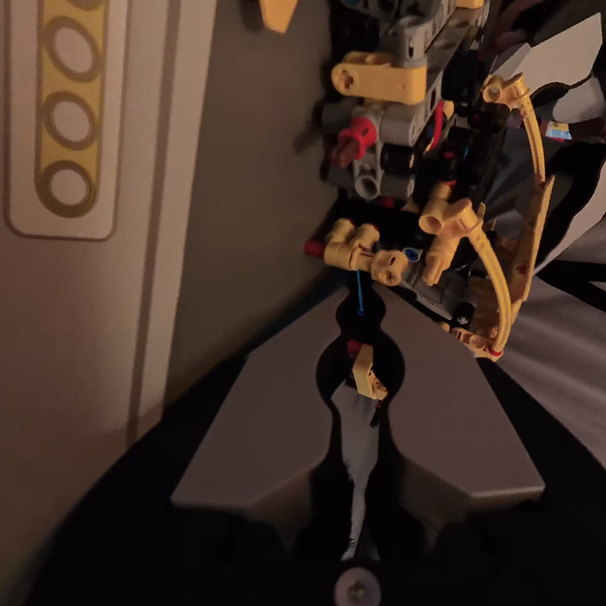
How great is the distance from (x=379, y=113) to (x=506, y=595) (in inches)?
3.98

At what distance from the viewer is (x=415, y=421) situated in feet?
0.245

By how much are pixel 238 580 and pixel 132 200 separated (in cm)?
5.6

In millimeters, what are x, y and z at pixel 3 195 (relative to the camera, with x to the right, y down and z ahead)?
(-32, -12, 51)

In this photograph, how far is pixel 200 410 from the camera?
85 mm

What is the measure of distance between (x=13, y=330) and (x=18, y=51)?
0.105 ft

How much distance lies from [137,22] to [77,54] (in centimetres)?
1.1

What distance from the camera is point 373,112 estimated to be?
99 millimetres

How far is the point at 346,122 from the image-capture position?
103 mm

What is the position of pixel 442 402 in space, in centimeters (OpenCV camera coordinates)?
(3.0, 2.1, 7.8)

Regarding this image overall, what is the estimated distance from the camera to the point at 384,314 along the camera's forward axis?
0.111 metres

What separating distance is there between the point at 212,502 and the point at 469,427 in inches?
1.91

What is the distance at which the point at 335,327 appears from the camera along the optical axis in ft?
0.349

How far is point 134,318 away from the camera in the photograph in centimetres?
6.9

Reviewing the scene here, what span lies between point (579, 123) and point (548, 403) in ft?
0.680

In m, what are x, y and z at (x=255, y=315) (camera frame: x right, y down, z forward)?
(-0.011, 0.004, 0.109)

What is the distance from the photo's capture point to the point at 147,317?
0.235 ft

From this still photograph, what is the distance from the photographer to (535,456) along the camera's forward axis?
64mm
